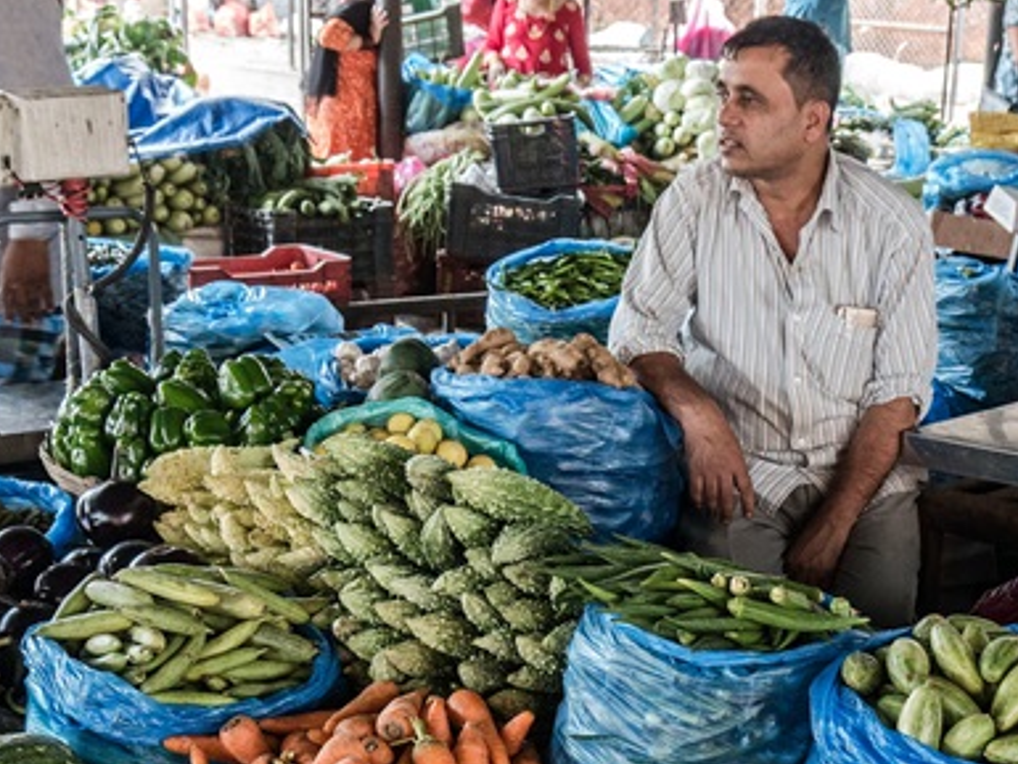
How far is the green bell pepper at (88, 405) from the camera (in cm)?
396.9
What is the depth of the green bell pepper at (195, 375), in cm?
403.9
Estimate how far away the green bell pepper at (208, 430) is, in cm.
381.1
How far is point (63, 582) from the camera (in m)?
3.354
